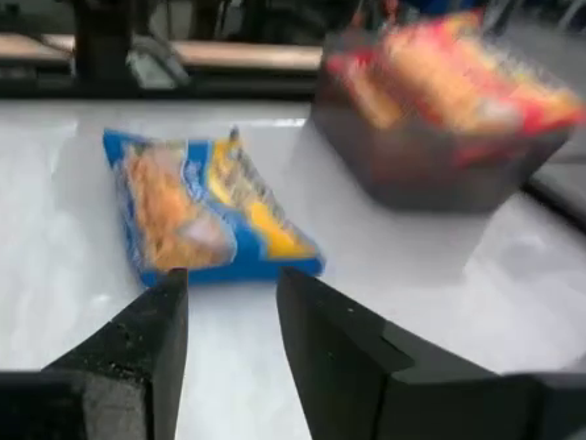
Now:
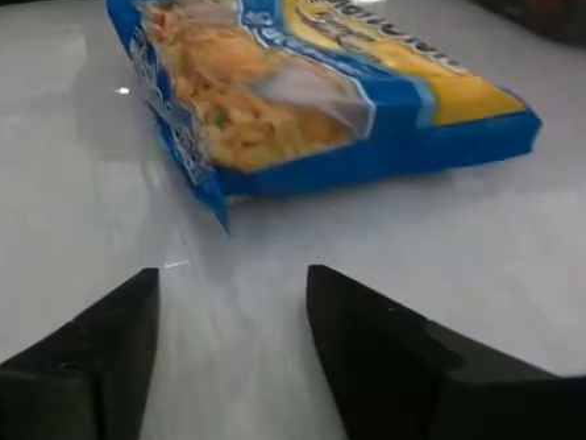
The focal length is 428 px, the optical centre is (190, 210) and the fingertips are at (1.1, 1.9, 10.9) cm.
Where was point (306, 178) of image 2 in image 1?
[199, 279]
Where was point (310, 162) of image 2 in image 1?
[201, 271]
